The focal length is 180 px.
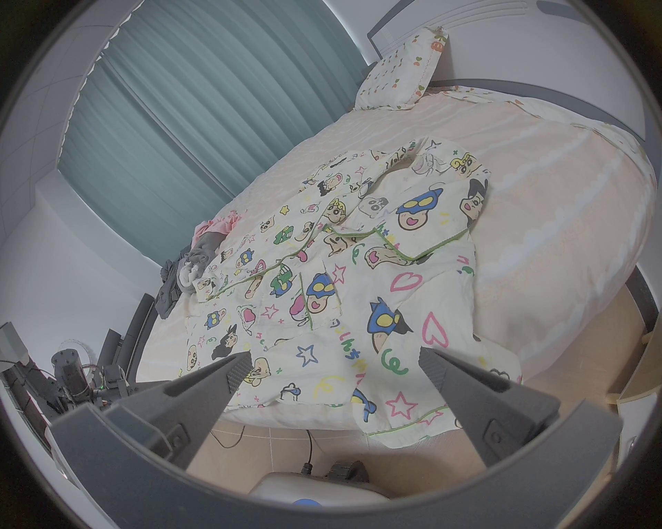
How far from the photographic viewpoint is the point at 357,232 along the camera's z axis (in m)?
0.193

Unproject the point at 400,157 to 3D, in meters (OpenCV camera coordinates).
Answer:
(0.102, -0.157, 0.228)

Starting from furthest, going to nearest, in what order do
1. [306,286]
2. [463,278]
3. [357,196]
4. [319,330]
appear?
[357,196] → [306,286] → [319,330] → [463,278]

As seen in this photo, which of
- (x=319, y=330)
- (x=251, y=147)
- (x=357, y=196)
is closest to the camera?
(x=319, y=330)

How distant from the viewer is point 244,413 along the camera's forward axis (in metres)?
0.171

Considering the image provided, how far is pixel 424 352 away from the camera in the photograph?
0.284 ft

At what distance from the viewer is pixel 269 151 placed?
4.240 ft

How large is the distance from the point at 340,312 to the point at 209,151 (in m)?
1.775

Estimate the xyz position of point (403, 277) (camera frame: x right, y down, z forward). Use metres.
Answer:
(0.050, 0.009, 0.117)

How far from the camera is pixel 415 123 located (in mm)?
349

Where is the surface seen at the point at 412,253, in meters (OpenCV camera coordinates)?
(0.067, -0.008, 0.139)

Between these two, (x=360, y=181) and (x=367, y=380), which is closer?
(x=367, y=380)

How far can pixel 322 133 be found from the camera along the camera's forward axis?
2.926 ft

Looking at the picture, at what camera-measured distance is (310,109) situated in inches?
44.64

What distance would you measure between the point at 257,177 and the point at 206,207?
673 millimetres

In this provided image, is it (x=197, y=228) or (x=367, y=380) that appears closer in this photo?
(x=367, y=380)

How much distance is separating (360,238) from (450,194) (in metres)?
0.101

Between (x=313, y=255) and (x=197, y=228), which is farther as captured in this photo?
(x=197, y=228)

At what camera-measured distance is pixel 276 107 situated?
42.40 inches

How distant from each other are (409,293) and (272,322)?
0.160 metres

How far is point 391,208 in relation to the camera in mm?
187

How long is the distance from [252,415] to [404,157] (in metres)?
0.404

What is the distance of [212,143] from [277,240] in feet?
5.063
